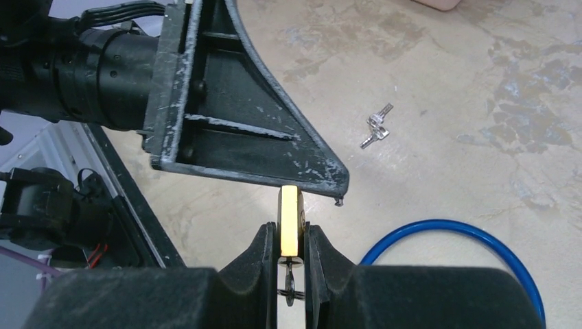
The surface at <125, 238> — depth?
[A] 278 millimetres
[B] 434 millimetres
[C] 178 millimetres
B
From the camera's point of view, which is nearer: the surface at <196, 20> or the surface at <59, 88>?
[A] the surface at <59, 88>
[B] the surface at <196, 20>
B
Straight-line distance, the surface at <515, 64> to the small brass padlock @ <290, 205>?
[A] 871 millimetres
[B] 409 millimetres
B
